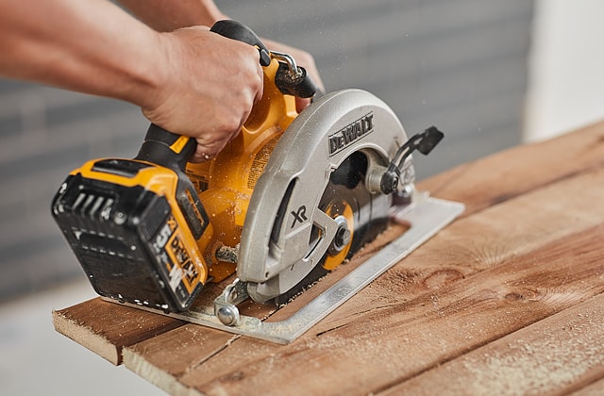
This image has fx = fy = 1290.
- The saw baseplate — real length?
A) 0.206 metres
B) 0.336 metres
- B)
- The wooden plank at [109, 326] is how far from the camera?
A) 1.128 metres
B) 0.723 metres
C) 1.761 metres
- A)
- Guess how far the saw baseplate is from the lens.
A) 4.432 metres
B) 1.173 metres
C) 2.280 metres
- B)
